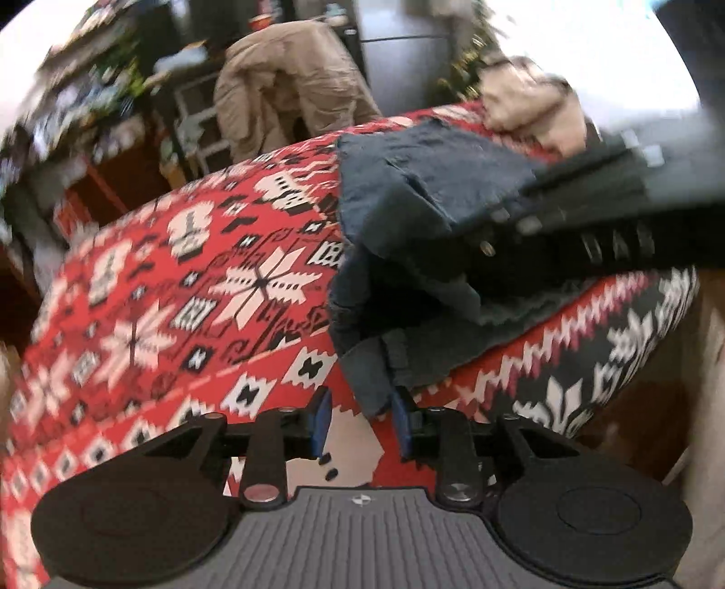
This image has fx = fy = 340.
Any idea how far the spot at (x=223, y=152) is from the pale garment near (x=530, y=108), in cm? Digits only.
173.7

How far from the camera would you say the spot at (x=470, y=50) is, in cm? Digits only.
115.4

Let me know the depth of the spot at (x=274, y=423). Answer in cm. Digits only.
9.2

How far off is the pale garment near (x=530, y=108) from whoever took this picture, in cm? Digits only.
37.0

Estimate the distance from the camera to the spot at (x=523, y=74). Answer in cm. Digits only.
38.6

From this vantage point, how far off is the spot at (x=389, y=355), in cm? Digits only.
18.2

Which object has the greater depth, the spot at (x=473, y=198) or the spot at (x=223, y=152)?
spot at (x=223, y=152)

